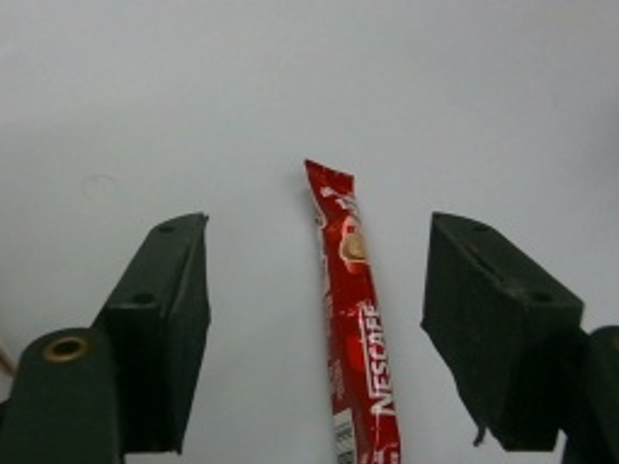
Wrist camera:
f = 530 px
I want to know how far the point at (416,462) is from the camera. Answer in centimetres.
roughly 17.6cm
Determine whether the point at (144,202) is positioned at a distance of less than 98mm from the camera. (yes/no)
no
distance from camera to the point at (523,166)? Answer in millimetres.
roughly 262mm
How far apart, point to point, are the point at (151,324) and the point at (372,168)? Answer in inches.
roughly 7.5in
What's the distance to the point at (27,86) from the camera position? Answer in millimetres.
roughly 261mm
